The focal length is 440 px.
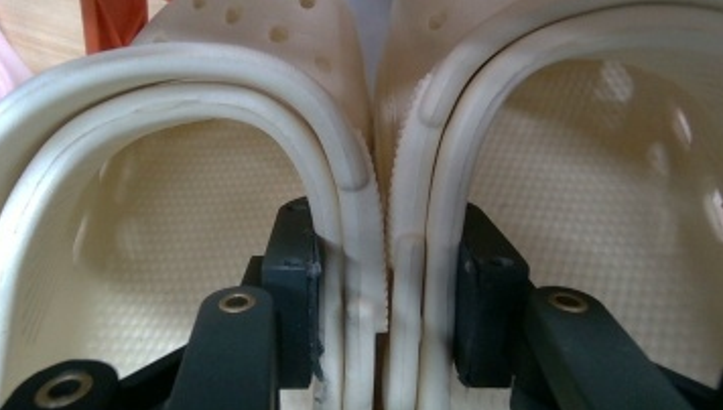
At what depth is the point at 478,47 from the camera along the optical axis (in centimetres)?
8.1

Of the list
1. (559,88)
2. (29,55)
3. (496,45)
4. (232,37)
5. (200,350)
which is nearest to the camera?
(200,350)

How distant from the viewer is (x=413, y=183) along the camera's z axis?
0.084 metres

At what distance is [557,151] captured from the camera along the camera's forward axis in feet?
0.490

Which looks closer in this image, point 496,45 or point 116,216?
point 496,45

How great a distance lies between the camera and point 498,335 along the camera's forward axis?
7.8cm

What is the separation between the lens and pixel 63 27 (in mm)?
273

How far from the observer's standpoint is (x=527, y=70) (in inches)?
3.22

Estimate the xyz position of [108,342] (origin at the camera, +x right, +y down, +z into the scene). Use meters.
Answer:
(-0.077, 0.042, 0.130)

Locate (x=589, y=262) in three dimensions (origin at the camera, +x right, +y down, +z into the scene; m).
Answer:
(0.066, 0.017, 0.130)

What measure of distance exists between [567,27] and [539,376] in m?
0.062

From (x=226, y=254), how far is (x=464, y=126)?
9.4cm

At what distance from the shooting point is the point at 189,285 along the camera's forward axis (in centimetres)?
13.9

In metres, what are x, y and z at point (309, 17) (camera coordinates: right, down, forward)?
(-0.016, -0.056, 0.131)

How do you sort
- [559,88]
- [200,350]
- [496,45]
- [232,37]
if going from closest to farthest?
1. [200,350]
2. [496,45]
3. [232,37]
4. [559,88]

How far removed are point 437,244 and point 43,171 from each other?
3.13 inches

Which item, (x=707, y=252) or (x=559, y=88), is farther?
(x=559, y=88)

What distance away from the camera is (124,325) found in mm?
133

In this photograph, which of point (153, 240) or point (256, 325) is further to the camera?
point (153, 240)

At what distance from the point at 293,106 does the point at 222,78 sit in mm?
15

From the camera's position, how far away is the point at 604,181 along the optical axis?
0.145 meters

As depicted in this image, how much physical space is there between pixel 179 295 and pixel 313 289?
8.0 centimetres
